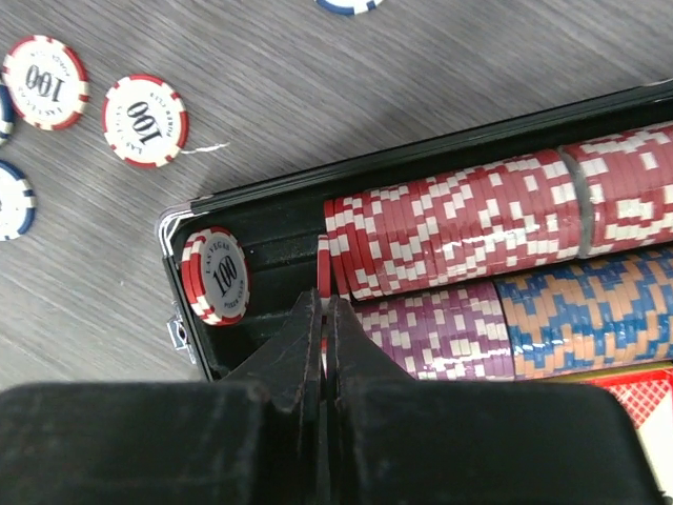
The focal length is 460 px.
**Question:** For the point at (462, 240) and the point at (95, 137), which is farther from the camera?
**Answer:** the point at (95, 137)

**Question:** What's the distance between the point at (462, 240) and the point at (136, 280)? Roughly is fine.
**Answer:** approx. 0.16 m

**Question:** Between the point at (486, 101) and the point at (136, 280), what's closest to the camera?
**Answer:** the point at (486, 101)

